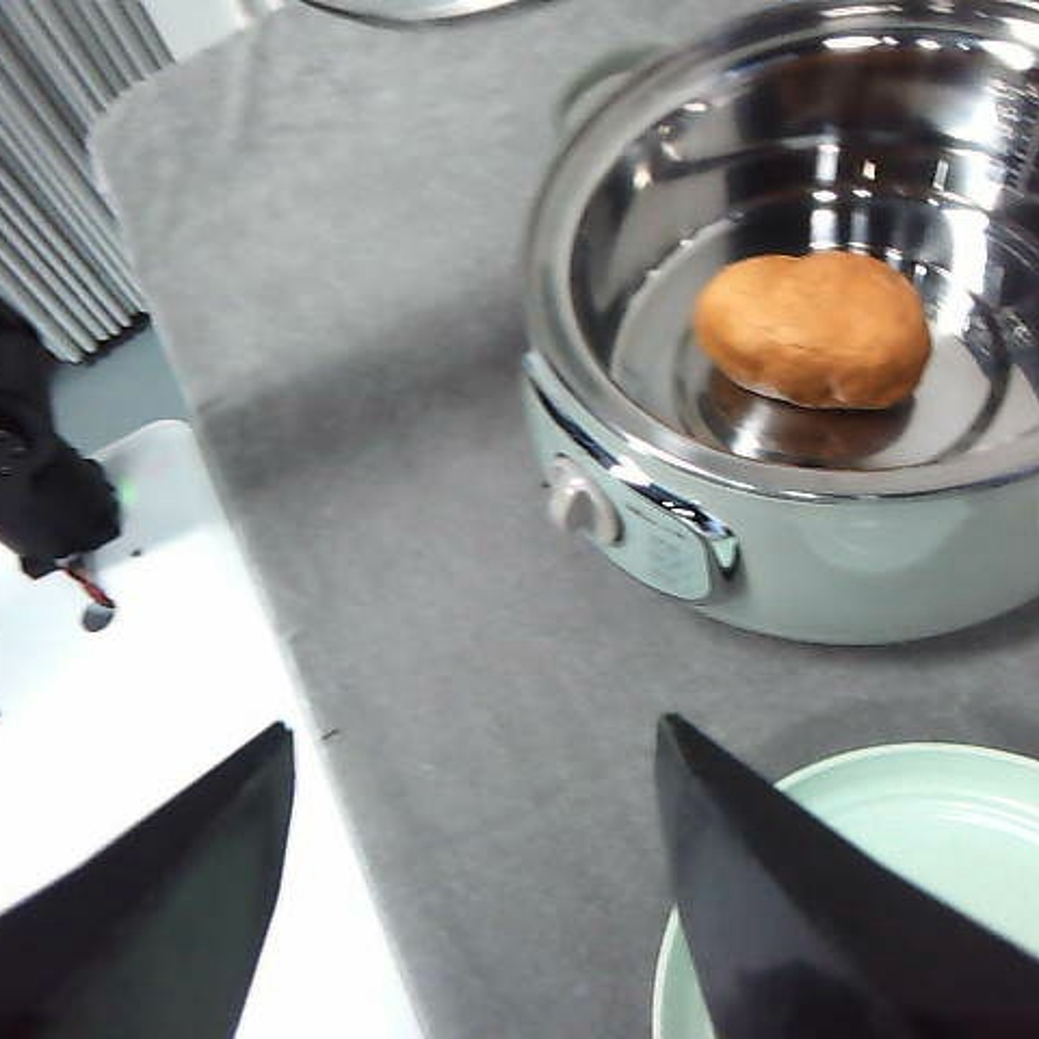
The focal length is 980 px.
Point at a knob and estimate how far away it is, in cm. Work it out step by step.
Pixel: (579, 509)
Opposite edges: (548, 474), (609, 542)
Size in pixels = sqrt((609 - 548)**2 + (542 - 474)**2) = 91 px
Real size ~ 3.5 cm
Distance = focal length * real size / size in pixels = 980 * 3.5 / 91 = 37.7 cm
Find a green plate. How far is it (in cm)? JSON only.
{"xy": [1003, 834], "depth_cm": 35.4}
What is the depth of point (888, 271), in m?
0.377
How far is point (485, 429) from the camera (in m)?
0.510
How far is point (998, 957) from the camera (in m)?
0.073
